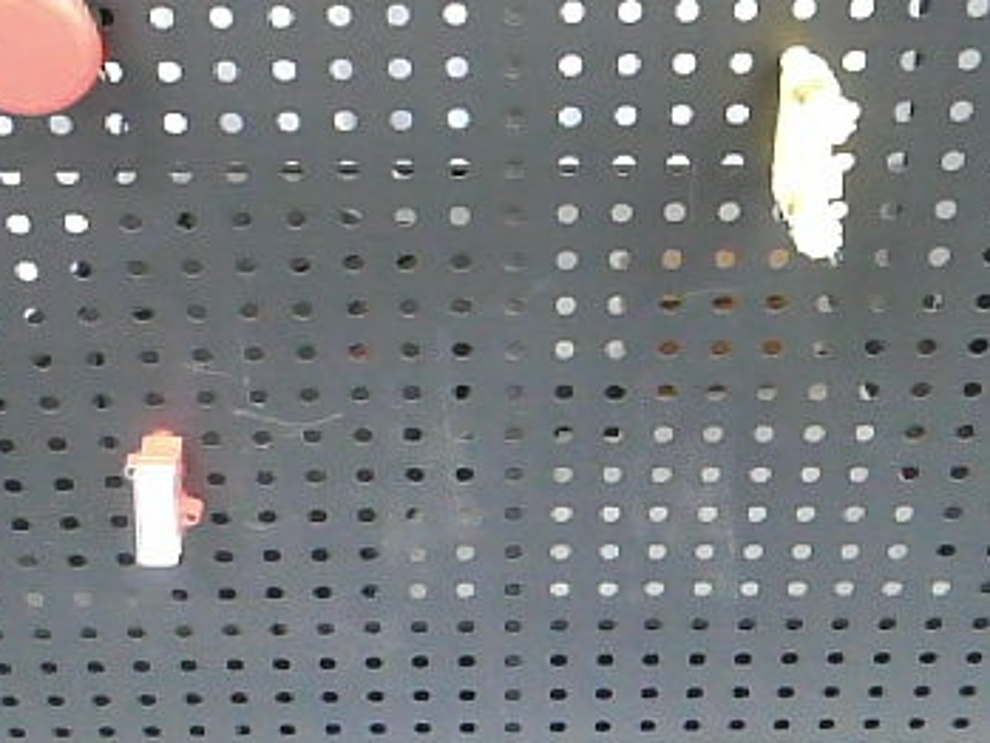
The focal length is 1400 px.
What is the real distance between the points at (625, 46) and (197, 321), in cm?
15.2
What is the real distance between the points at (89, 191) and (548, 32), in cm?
13.8
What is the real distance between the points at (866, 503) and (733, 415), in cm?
5.8
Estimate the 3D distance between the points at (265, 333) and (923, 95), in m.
0.20
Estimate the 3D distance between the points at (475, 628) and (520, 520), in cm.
5.0
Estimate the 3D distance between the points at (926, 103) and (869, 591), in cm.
17.9
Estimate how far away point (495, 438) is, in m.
0.44
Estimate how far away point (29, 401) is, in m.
0.43
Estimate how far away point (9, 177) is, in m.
0.40
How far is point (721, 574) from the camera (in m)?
0.47
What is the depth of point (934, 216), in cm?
41.1
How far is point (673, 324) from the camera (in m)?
0.42
